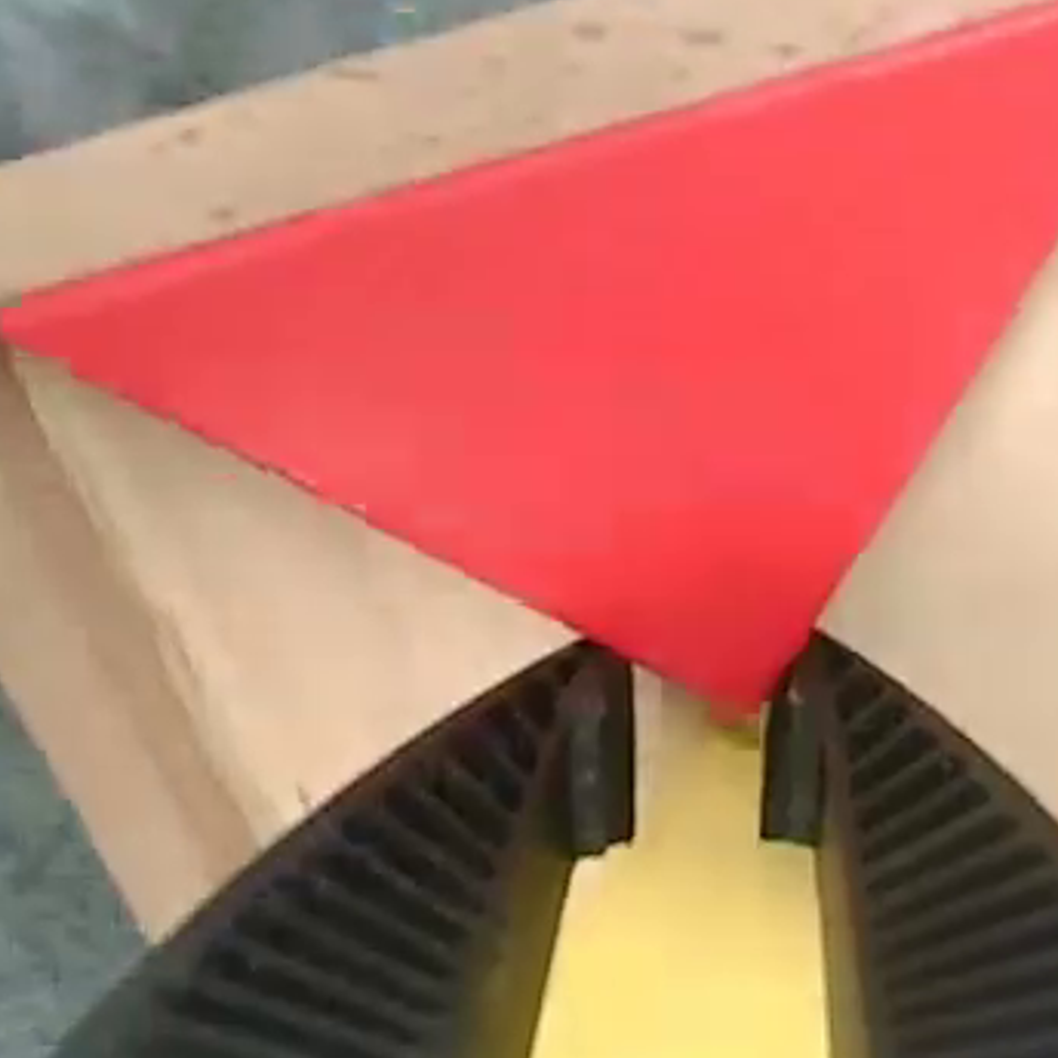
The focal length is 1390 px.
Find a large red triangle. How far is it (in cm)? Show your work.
Position in the image: (650, 395)
Opposite edges: (604, 131), (765, 692)
Size in pixels = √((765 - 604)² + (692 - 131)²) = 584 px
Physical size ≈ 5.8 cm
Distance from the camera = focal length · physical size / size in pixels = 1390 · 5.8 / 584 = 13.8 cm
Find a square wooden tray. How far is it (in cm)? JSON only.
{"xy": [588, 26], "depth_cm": 12.4}
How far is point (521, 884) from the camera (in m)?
0.100
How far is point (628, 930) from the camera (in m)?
0.158
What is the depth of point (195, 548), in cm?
14.5
